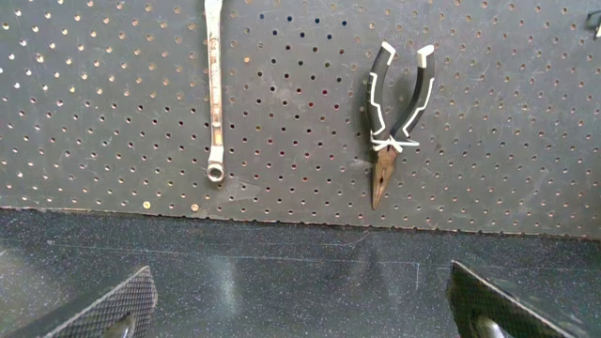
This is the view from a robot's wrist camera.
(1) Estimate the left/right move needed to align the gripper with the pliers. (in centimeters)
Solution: right by 7.8
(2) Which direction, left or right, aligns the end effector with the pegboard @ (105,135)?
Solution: left
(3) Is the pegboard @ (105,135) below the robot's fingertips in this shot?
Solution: no
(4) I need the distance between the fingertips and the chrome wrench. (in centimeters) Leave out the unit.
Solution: 22.4
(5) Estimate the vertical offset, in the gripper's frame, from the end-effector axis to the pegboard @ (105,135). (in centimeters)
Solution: down by 3.1
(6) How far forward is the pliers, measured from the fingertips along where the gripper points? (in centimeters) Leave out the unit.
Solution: 21.0
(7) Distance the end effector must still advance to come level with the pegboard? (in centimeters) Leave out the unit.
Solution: 20.5
